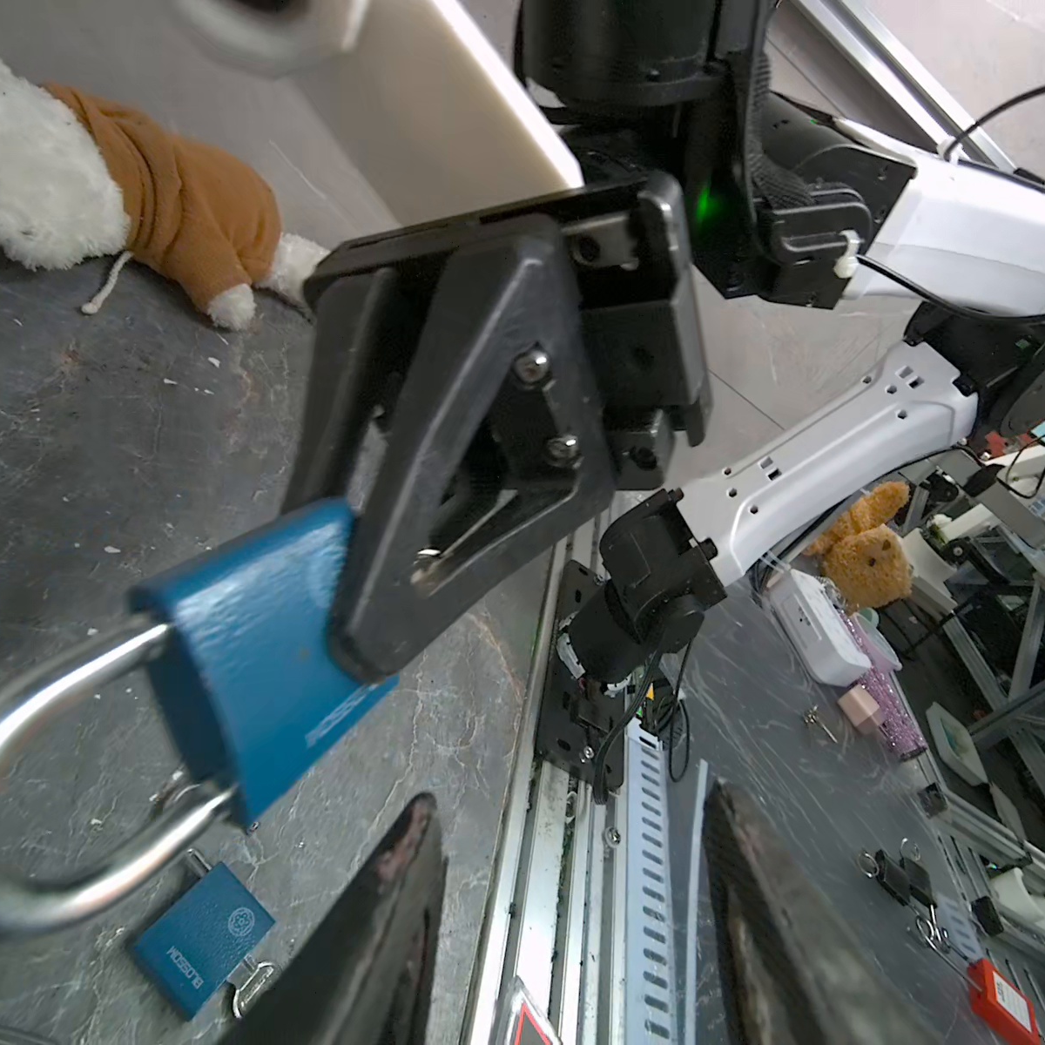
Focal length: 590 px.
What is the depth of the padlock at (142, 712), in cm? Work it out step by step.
True span ~ 3.0 cm
Edge pixels: (100, 636), (206, 827)
Span in pixels = sqrt((206 - 100)**2 + (827 - 636)**2) = 218 px
Distance from the camera = focal length * true span / span in pixels = 590 * 3.0 / 218 = 8.1 cm
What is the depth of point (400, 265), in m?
0.13
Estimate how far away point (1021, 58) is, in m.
0.52
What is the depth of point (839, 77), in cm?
53.0
